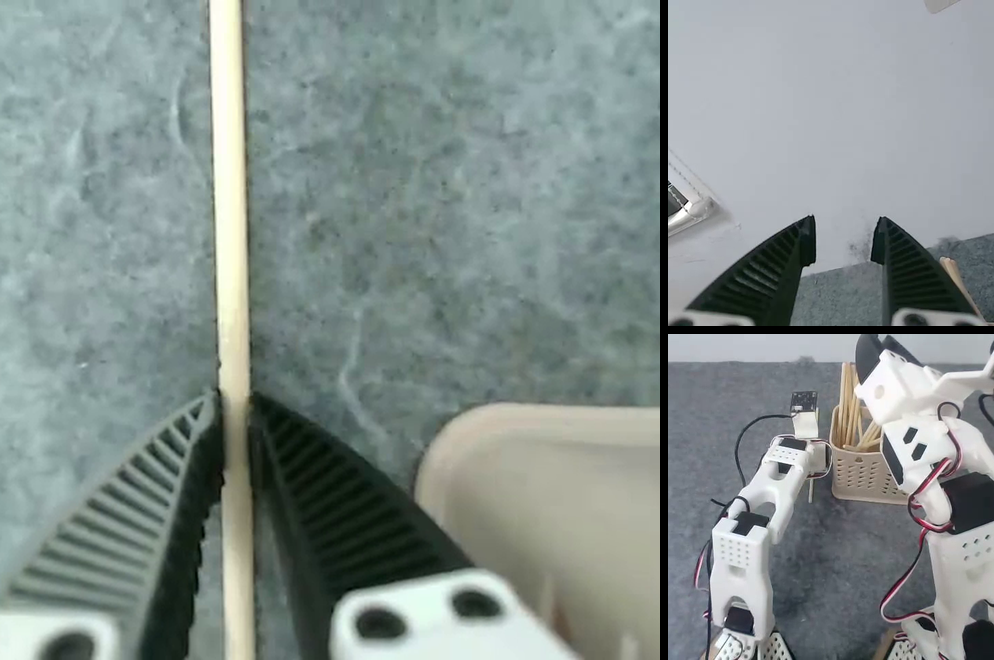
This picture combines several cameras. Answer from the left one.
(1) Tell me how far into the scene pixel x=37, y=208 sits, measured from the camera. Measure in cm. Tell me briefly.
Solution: Looking through the camera, pixel x=37, y=208 is about 12.1 cm away.
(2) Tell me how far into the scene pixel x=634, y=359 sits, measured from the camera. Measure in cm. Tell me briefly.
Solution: Looking through the camera, pixel x=634, y=359 is about 14.0 cm away.
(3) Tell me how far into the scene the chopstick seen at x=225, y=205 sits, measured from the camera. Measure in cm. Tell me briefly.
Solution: Looking through the camera, the chopstick seen at x=225, y=205 is about 12.6 cm away.
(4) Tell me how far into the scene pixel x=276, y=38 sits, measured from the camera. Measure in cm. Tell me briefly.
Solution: Looking through the camera, pixel x=276, y=38 is about 12.8 cm away.
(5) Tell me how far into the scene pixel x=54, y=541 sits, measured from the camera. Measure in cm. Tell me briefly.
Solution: Looking through the camera, pixel x=54, y=541 is about 8.9 cm away.
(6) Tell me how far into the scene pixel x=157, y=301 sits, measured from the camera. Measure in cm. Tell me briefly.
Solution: Looking through the camera, pixel x=157, y=301 is about 12.4 cm away.
